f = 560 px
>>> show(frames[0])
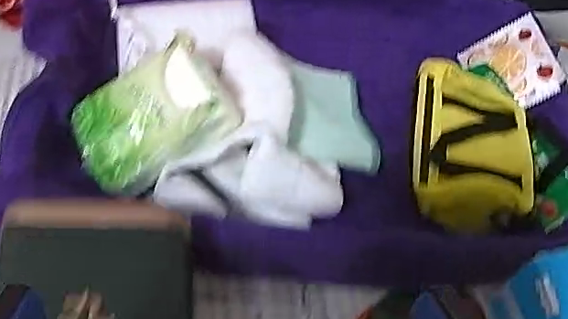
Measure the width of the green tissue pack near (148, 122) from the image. About 80mm across.
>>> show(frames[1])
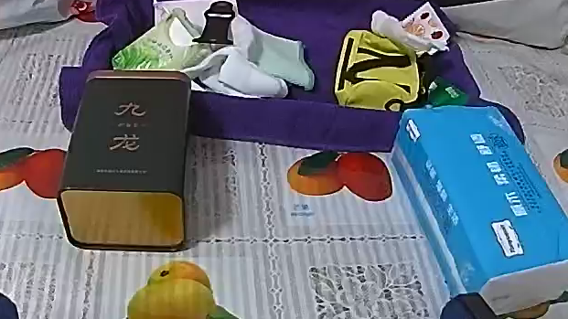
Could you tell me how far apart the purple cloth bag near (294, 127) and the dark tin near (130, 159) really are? They're about 151mm apart.
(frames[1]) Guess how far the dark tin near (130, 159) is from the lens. 350mm or so.
